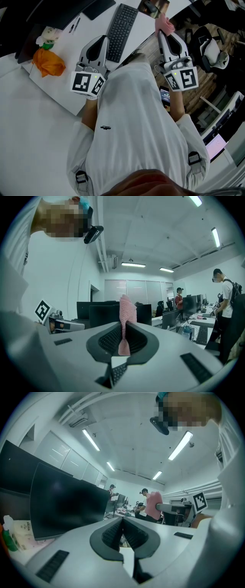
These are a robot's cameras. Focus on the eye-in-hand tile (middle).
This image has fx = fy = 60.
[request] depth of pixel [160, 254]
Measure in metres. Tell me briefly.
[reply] Seen from the camera, pixel [160, 254] lies at a depth of 2.609 m.
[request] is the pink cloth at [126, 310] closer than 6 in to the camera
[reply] yes
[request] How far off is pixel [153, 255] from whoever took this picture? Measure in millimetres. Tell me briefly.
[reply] Along the camera's viewing axis, pixel [153, 255] is 2770 mm out.
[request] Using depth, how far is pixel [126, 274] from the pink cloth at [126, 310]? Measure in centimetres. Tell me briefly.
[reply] The real-world distance between pixel [126, 274] and the pink cloth at [126, 310] is approximately 342.0 cm.
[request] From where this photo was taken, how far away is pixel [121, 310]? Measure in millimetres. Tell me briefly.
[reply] Seen from the camera, pixel [121, 310] lies at a depth of 104 mm.
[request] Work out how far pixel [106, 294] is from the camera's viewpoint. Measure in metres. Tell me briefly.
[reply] Pixel [106, 294] has a depth from the camera of 2.994 m.
